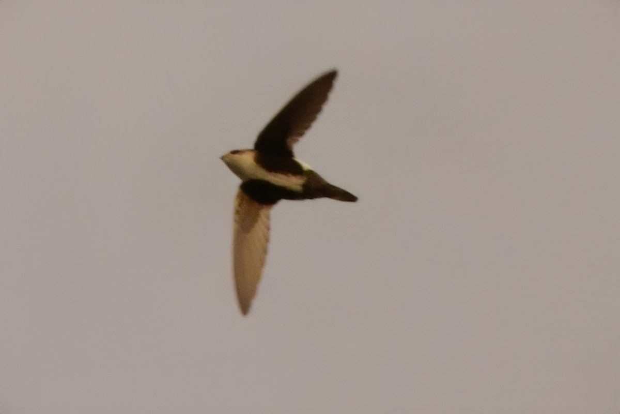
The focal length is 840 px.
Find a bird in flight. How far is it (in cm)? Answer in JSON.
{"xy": [273, 182], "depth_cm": 82.3}
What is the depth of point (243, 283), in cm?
84.7
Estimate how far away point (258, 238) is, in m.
0.861
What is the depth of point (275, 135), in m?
0.819
